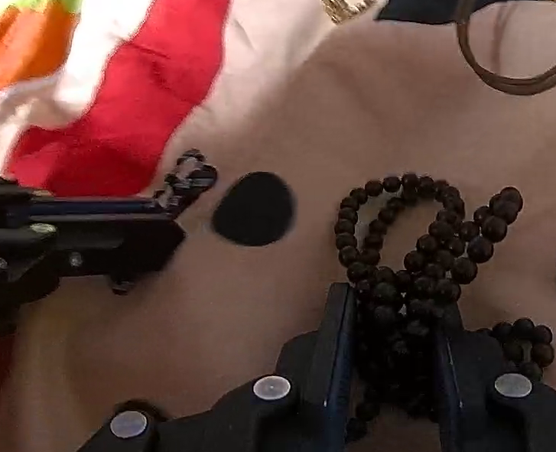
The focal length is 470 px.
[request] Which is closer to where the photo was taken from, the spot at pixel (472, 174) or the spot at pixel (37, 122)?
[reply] the spot at pixel (472, 174)
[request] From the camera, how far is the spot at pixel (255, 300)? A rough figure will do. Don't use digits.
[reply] thirteen centimetres
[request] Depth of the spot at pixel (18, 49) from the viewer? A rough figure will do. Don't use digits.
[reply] thirty-seven centimetres
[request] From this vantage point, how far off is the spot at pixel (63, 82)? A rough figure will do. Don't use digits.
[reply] thirty-three centimetres
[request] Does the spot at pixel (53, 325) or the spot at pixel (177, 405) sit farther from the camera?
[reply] the spot at pixel (53, 325)
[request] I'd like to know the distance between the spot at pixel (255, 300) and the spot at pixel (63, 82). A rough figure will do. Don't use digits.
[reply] twenty-nine centimetres
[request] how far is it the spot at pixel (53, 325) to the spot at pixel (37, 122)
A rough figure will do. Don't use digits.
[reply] eighteen centimetres
